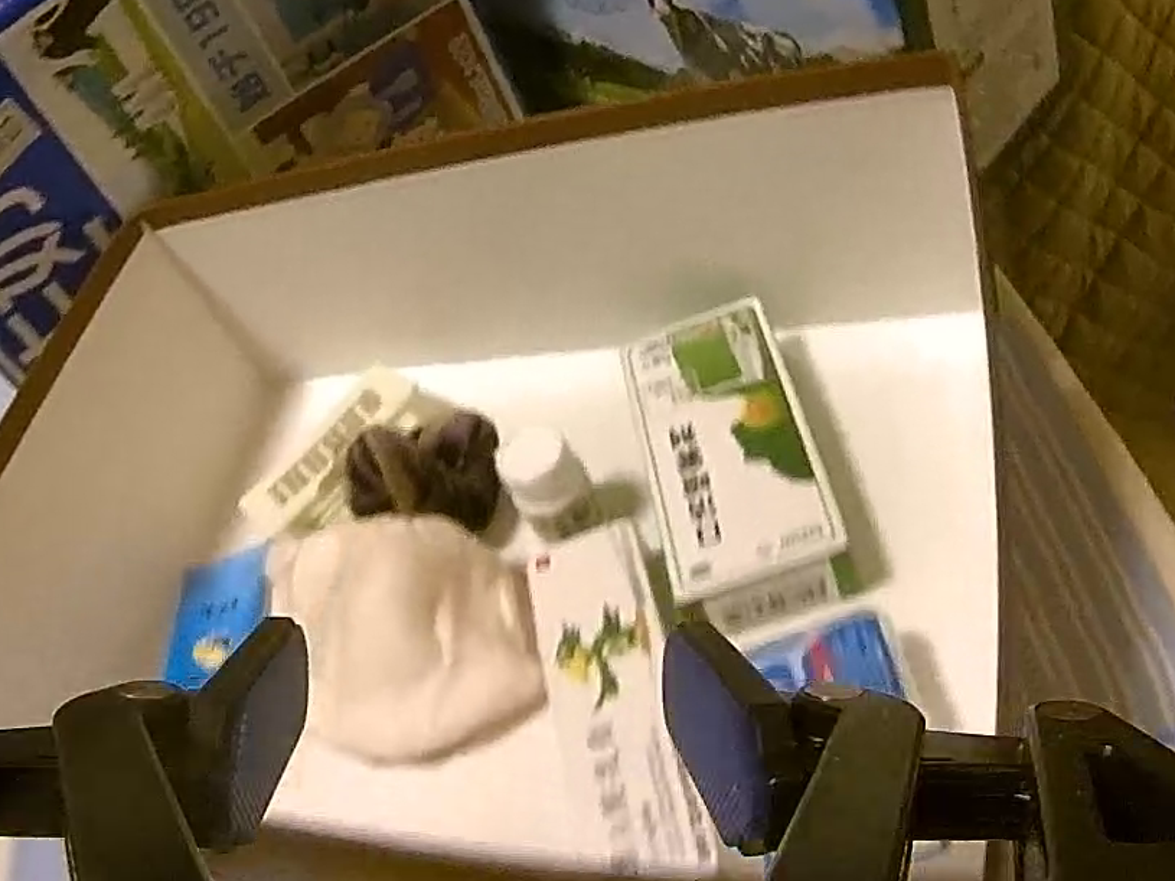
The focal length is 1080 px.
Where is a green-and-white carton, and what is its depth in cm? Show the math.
Pixel: (731, 454)
Edge pixels: (651, 476), (806, 422)
Size in pixels = √((806 - 651)² + (476 - 422)²) = 164 px
True size ≈ 5.5 cm
Depth = focal length × true size / size in pixels = 1080 × 5.5 / 164 = 36.2 cm
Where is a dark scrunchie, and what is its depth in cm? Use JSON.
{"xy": [423, 469], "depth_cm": 38.3}
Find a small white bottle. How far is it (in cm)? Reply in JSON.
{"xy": [551, 485], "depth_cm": 36.1}
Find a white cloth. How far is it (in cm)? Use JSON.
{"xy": [414, 636], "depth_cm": 34.7}
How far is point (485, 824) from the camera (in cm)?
32.9
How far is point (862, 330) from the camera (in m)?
0.397
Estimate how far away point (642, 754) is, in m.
0.296
